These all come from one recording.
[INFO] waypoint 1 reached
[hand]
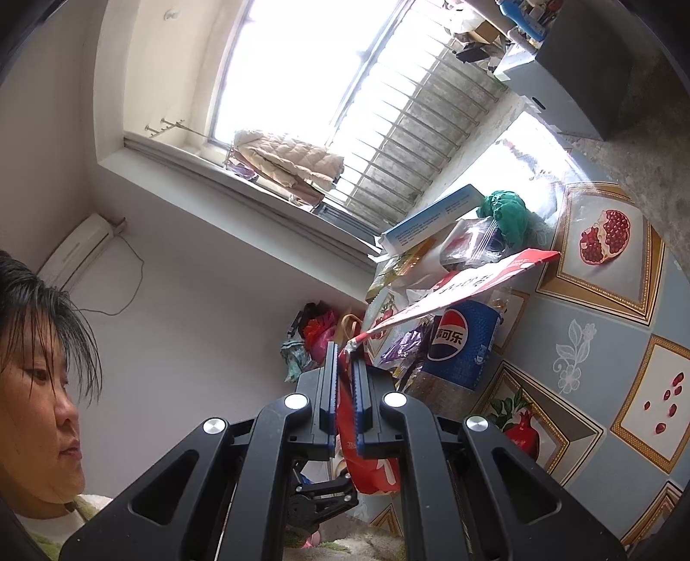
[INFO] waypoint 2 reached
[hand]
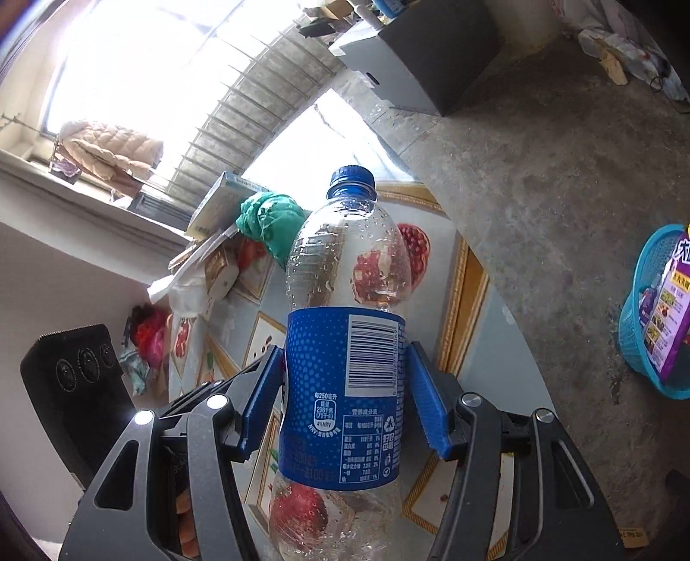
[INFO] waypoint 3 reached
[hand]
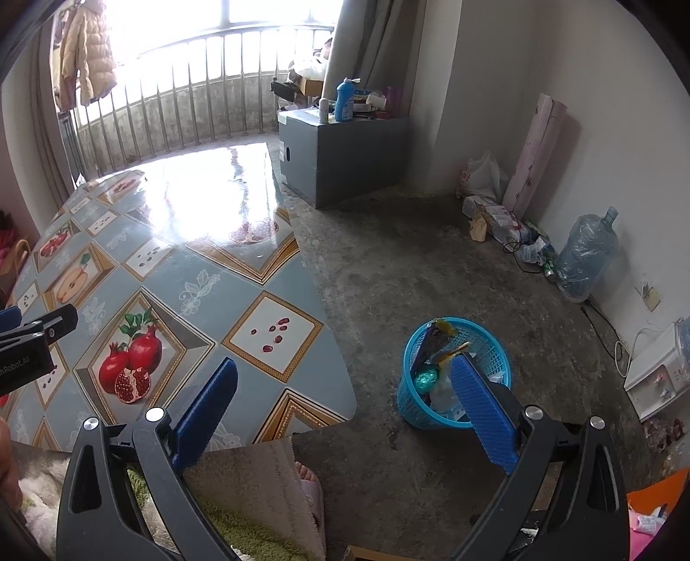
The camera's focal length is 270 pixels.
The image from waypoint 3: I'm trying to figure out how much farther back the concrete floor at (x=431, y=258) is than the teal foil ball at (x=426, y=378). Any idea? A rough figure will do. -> around 0.5 meters
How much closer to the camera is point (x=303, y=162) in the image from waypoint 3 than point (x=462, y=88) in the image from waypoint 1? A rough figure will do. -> 0.5 meters
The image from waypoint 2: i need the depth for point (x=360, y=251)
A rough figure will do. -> around 0.1 meters
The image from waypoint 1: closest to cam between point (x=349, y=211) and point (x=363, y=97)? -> point (x=363, y=97)
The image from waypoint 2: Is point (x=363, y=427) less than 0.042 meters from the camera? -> no
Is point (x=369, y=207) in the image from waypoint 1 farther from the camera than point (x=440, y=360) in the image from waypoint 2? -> yes
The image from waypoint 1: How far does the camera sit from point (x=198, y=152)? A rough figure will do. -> around 2.4 meters
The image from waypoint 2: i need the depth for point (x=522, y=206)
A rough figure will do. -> around 0.5 meters
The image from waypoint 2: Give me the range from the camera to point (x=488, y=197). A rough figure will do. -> around 0.6 meters
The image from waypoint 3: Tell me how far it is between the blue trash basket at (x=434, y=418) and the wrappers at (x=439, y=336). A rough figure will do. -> around 0.2 meters
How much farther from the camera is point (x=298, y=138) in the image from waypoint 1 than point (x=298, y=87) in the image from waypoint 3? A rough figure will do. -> 0.6 meters
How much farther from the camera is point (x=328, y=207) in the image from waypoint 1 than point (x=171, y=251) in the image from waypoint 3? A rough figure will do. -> 1.7 meters
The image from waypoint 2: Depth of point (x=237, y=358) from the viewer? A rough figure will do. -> around 0.3 meters
